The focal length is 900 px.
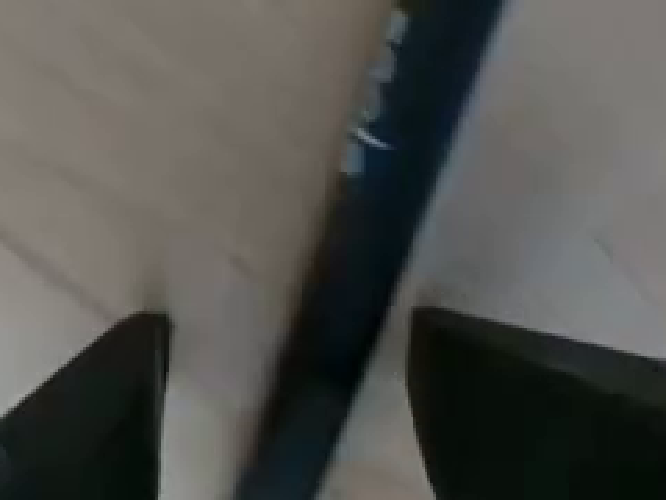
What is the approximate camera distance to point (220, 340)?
0.343 ft

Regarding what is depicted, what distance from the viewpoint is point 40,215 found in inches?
3.69

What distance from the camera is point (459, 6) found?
8.7cm

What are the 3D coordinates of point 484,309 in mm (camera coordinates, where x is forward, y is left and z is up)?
(106, -17, -7)

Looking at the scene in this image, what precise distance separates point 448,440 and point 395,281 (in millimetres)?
18

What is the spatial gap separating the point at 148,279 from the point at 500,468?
4.2 cm

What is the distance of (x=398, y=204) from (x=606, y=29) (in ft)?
0.087

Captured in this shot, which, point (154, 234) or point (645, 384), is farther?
point (154, 234)

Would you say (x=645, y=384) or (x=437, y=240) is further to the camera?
(x=437, y=240)

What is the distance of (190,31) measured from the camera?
0.086 meters

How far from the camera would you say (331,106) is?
0.300ft

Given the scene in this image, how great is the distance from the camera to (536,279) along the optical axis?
0.343ft

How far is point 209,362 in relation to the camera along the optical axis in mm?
106

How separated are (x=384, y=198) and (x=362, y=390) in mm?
26

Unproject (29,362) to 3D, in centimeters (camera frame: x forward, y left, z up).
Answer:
(10.3, 3.6, -1.3)

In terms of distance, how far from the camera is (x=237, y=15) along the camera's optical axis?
0.281ft

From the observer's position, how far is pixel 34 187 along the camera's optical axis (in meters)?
0.092

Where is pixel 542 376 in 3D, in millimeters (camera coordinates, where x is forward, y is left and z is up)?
(82, -18, -11)

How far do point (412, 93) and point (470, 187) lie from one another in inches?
0.51

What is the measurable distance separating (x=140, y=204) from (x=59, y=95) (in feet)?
0.047
